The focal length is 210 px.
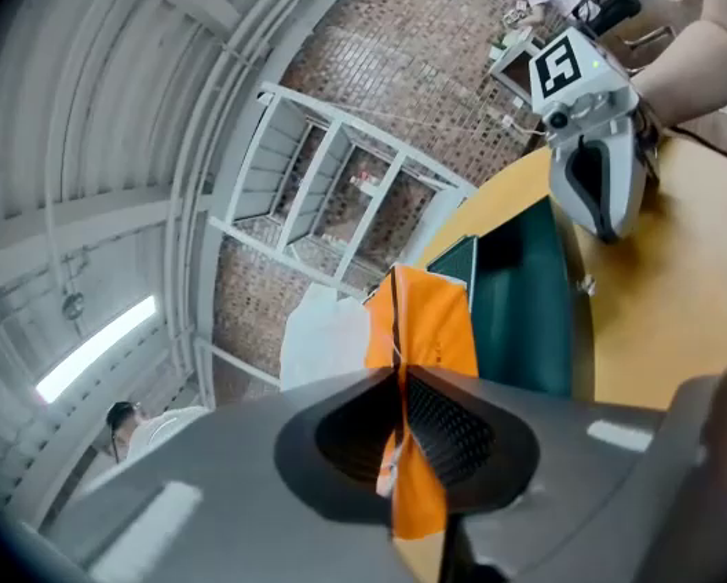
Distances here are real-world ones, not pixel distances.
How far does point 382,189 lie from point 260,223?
1.33 metres

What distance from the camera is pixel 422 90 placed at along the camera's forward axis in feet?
3.83

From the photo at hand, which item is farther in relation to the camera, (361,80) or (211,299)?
(211,299)

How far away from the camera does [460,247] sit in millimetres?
316

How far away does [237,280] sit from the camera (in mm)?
2128

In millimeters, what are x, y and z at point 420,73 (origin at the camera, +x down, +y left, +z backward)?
(-1736, -397, -1098)

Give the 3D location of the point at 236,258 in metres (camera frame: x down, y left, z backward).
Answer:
(-0.313, 1.325, -2.013)

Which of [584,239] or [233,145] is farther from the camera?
[233,145]

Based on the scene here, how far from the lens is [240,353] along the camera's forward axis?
2.63m

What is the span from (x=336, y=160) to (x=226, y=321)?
2.25 meters

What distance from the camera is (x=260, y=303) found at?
2222 millimetres

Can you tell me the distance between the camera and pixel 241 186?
44.19 inches

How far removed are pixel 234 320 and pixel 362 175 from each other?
221.3cm

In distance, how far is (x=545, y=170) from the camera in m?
0.26

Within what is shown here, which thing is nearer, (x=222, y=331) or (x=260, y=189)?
(x=260, y=189)

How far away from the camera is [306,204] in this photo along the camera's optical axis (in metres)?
1.33

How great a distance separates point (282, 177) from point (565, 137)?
6.223ft

